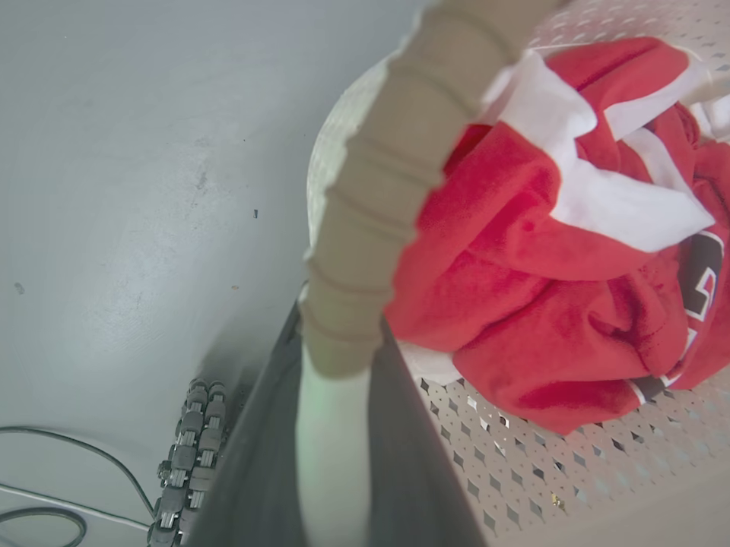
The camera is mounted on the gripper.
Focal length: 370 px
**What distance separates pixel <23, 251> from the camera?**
37.7 cm

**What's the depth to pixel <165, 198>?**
39.9 cm

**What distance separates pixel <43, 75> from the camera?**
35.4 cm

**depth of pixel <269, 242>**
43.8 cm

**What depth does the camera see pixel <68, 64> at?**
35.8 cm

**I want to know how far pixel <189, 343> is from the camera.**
44.9 cm

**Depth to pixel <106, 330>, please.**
42.0 cm

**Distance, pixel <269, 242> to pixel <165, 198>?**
12.3 cm

